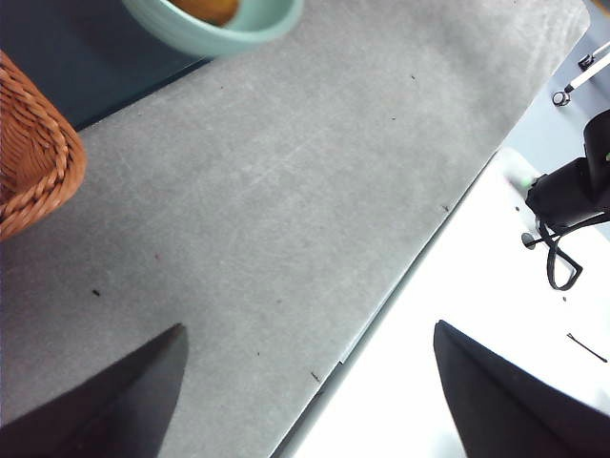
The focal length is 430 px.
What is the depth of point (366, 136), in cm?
42.4
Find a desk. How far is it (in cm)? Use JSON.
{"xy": [287, 191], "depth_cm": 36.2}
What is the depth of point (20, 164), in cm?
25.4
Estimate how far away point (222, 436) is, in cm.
27.4
